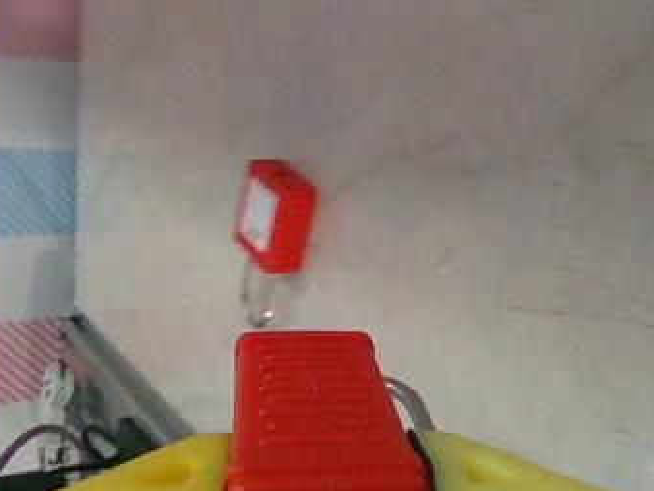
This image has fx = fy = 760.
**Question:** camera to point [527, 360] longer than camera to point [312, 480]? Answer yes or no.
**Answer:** yes

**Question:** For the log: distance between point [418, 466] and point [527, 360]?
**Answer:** 7.4 inches

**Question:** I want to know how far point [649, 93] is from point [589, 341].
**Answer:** 3.0 inches

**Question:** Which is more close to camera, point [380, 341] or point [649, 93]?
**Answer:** point [649, 93]

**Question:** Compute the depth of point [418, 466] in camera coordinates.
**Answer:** 3.1 inches

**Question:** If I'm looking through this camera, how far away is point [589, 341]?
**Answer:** 9.3 inches

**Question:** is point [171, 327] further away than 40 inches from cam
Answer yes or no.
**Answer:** no

